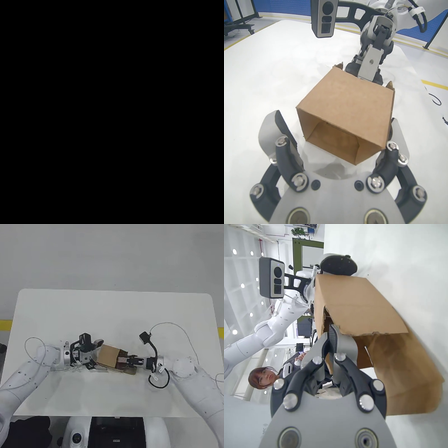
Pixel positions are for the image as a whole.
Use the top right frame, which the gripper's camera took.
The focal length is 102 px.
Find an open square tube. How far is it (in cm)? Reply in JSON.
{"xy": [346, 106], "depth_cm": 9.4}
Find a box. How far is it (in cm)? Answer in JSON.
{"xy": [352, 99], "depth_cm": 9.9}
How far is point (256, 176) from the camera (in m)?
0.114
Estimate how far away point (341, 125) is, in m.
0.083
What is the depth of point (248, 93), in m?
0.183
